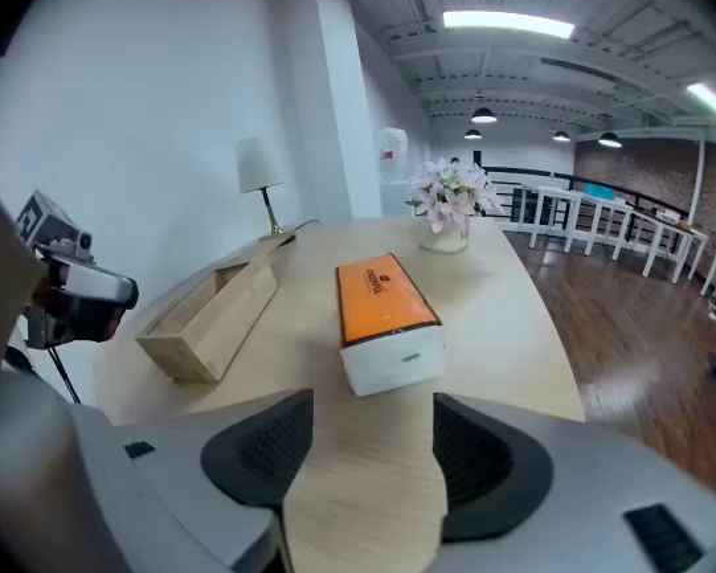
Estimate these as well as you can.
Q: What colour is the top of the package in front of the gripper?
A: The top of the package is orange.
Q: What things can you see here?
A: I can see a table with a wooden box, a package, a lamp and a pot of flowers on it, plus gripper jaws in front, and white tables, a railing and hanging lights in the background.
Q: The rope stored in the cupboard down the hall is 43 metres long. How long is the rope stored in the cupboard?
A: The rope is 43 metres long.
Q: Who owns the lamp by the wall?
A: I can't tell from the photo who owns the lamp.
Q: So how far away from us is the box at (387, 311) in this picture in m? Digits only.
A: 0.15
